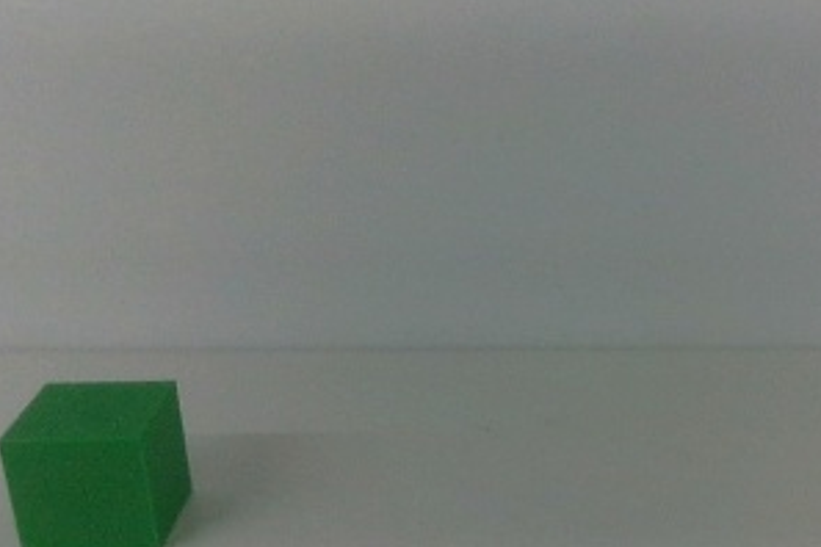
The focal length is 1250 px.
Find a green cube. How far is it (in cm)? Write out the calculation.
Position in the image: (92, 471)
Opposite edges: (4, 469), (189, 469)
Size in the image = 189 - 4 = 185 px
Real size ~ 6.9 cm
Depth = focal length * real size / size in the image = 1250 * 6.9 / 185 = 46.6 cm
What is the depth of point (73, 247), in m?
0.65
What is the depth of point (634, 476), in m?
0.54
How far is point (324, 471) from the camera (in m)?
0.54
